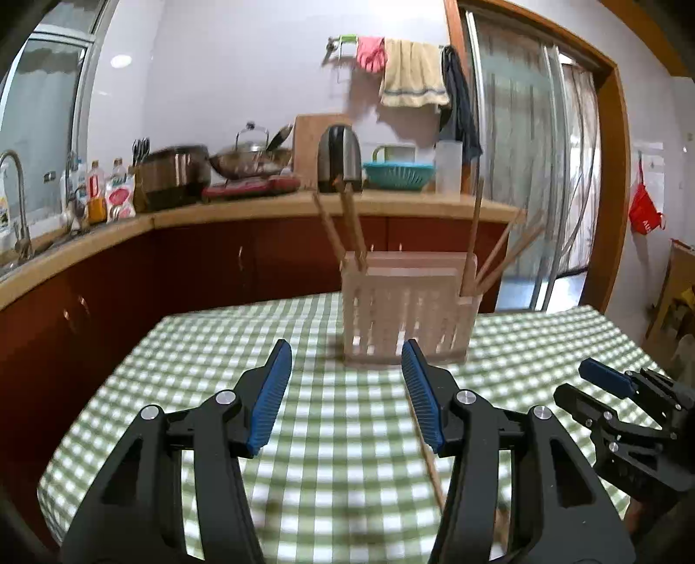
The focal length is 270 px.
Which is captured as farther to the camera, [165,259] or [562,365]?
[165,259]

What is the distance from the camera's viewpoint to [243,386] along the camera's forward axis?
8.6cm

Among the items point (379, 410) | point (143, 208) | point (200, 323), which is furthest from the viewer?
point (143, 208)

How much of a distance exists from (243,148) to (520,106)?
1.616 m

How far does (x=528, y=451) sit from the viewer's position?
0.177 feet

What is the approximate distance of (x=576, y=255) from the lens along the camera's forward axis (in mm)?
1510

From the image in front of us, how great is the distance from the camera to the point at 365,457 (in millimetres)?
223

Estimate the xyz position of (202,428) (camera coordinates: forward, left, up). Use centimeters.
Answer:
(6.1, 4.2, -4.3)

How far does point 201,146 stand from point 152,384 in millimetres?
885

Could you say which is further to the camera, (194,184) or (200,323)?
(194,184)

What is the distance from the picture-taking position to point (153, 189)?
0.715m

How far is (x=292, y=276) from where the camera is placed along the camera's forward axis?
0.726 metres

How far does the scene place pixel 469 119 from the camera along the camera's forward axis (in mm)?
921

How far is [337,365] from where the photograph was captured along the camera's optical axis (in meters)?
0.360

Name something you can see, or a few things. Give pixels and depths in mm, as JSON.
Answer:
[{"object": "kettle", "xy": [339, 151], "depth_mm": 728}, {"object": "green checked tablecloth", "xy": [209, 355], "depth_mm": 366}, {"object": "pale plastic utensil basket", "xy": [408, 310], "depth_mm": 311}, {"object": "kitchen counter", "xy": [260, 204], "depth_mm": 645}, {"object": "teal colander", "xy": [397, 173], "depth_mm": 873}]

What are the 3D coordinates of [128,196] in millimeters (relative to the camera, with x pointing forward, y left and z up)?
(742, 848, 324)

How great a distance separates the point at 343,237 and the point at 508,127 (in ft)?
4.570

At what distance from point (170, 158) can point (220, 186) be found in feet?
0.782
